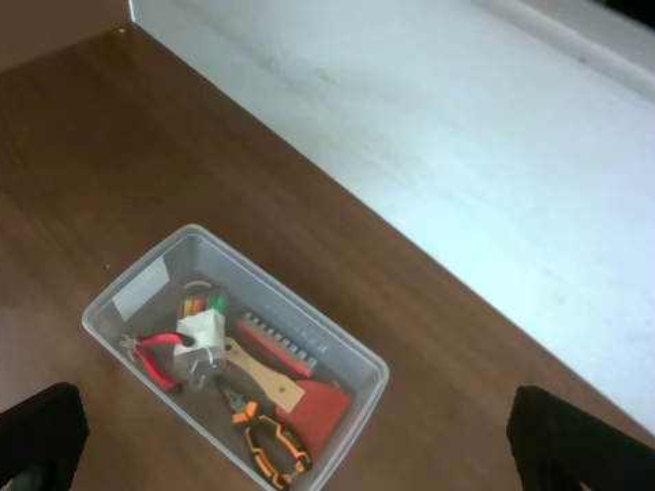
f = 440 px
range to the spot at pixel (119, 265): 621 mm
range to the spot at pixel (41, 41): 822 mm
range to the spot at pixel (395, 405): 590 mm
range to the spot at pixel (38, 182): 672 mm
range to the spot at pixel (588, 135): 476 mm
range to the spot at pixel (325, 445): 542 mm
